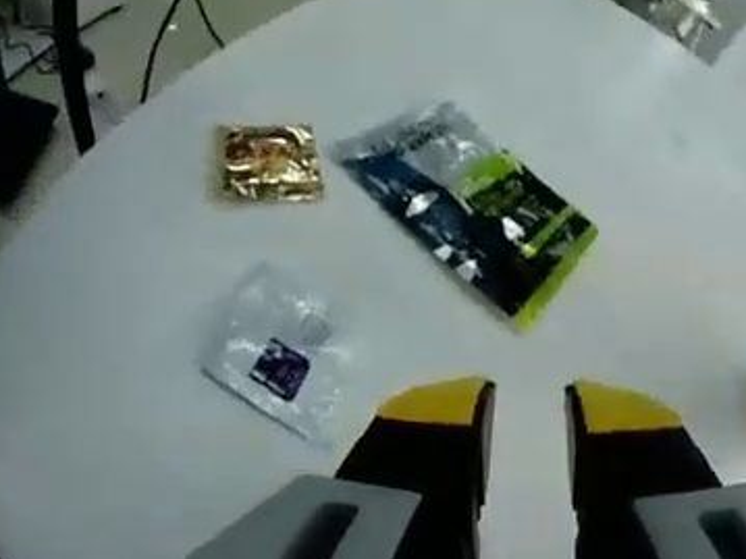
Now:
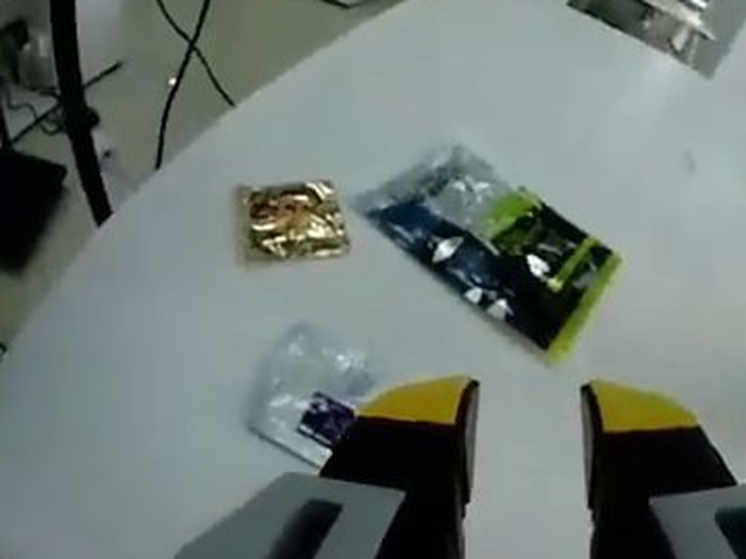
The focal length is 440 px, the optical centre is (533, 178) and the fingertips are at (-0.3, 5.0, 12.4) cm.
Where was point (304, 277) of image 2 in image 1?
[275, 221]
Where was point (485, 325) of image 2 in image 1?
[452, 285]
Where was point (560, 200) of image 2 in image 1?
[541, 166]
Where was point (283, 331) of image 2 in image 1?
[245, 273]
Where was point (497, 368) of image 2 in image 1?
[464, 334]
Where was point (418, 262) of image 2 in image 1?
[391, 215]
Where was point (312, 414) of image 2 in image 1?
[266, 360]
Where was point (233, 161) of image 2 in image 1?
[216, 99]
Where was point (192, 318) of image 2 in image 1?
[157, 256]
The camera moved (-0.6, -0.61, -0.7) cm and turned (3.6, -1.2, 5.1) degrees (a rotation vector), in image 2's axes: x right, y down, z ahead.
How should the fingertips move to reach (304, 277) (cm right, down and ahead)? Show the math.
Match in image 1: (275, 221)
Lens distortion: too large to triangulate
Depth by eye ≈ 20.9 cm
Right of the camera ≈ -12.3 cm
Down from the camera ≈ 5.3 cm
From the fingertips = (right, down, depth) - fingertips = (-12.3, 5.3, 20.9) - (-0.3, 5.0, 12.4) = (-12.0, 0.3, 8.5) cm
Between the fingers? no
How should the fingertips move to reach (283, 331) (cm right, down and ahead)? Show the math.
Match in image 1: (245, 273)
Lens distortion: too large to triangulate
Depth by eye ≈ 18.0 cm
Right of the camera ≈ -12.2 cm
Down from the camera ≈ 7.4 cm
From the fingertips = (right, down, depth) - fingertips = (-12.2, 7.4, 18.0) - (-0.3, 5.0, 12.4) = (-11.9, 2.4, 5.6) cm
Between the fingers? no
